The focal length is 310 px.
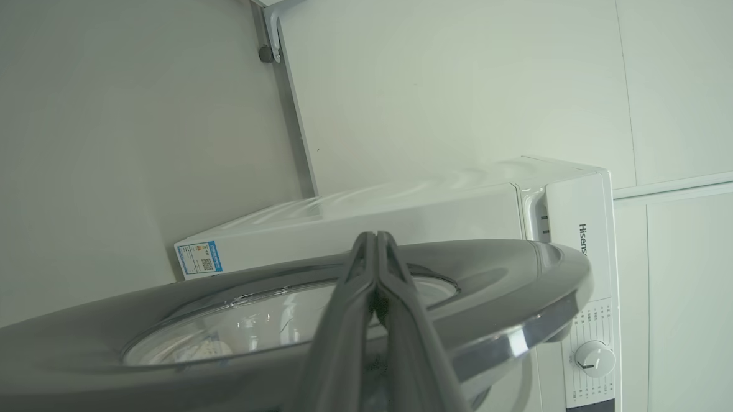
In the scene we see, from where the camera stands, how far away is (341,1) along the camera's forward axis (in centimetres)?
98.8

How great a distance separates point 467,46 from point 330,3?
49.0cm

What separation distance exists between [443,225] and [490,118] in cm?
58.2

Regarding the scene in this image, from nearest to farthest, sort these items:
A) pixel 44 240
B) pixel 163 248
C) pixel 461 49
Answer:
pixel 44 240
pixel 163 248
pixel 461 49

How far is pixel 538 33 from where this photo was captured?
808mm

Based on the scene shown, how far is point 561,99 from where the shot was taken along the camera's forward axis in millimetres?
827

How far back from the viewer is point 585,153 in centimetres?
83.5

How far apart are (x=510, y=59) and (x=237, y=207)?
893mm

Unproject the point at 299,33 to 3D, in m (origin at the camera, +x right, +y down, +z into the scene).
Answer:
(-0.240, -0.615, 1.059)

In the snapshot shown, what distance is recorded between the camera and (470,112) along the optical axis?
920 millimetres

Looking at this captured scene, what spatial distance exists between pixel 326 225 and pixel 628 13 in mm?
943

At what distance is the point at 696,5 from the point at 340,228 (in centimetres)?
103.9

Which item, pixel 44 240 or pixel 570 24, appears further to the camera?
pixel 570 24

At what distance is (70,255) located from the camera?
49.5 centimetres

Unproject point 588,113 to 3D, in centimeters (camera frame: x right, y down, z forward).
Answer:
(62.0, -25.8, 81.3)

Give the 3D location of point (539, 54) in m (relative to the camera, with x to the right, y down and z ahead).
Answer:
(0.490, -0.428, 0.819)

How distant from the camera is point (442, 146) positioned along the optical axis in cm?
97.1

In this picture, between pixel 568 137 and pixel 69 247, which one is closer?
pixel 69 247

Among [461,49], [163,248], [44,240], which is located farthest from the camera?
[461,49]

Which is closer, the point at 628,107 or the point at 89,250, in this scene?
the point at 89,250

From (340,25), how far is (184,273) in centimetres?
88.7

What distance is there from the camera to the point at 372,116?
1.034 m

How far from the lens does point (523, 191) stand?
17.22 inches
